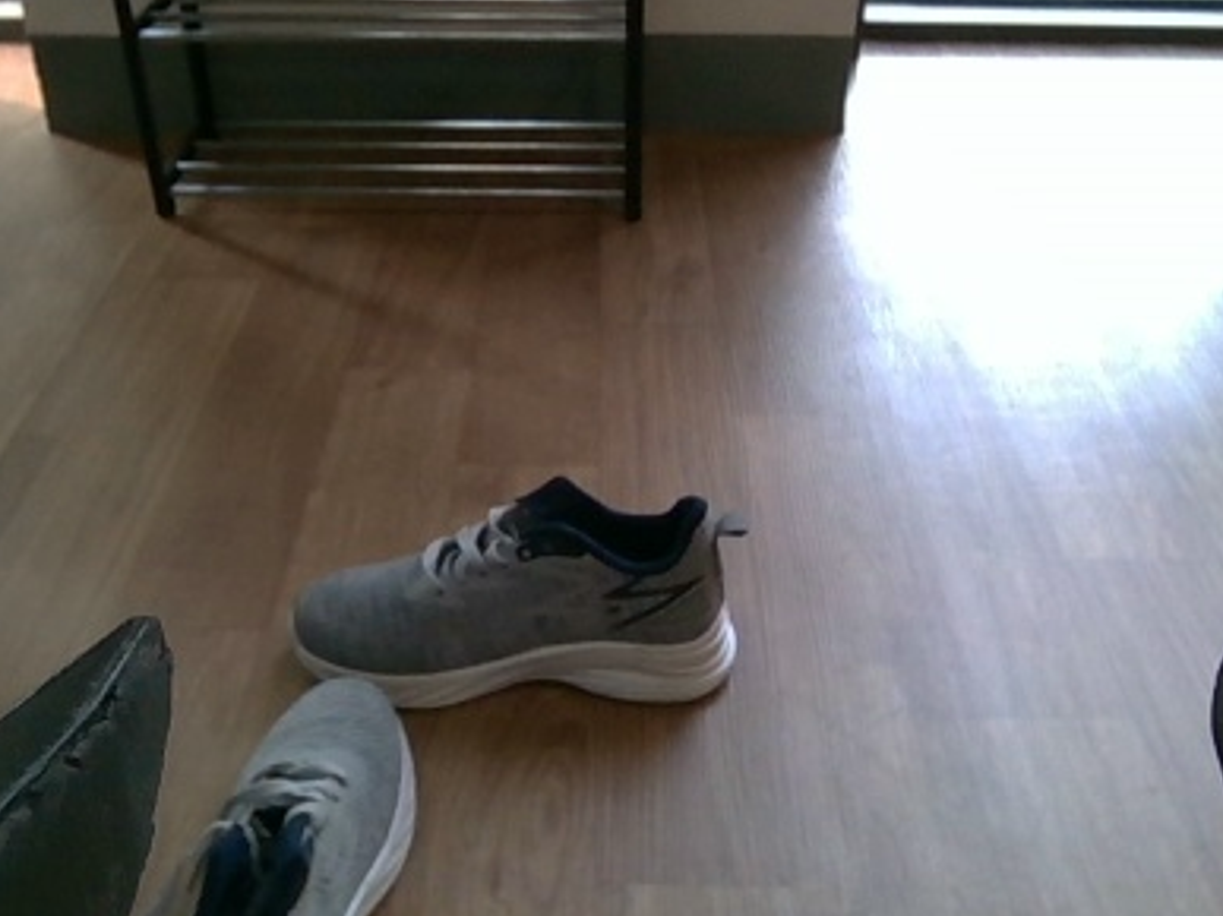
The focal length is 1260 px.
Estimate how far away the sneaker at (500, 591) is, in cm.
75.7
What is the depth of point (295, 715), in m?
0.66
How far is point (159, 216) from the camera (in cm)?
133.3
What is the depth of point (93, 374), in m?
1.07
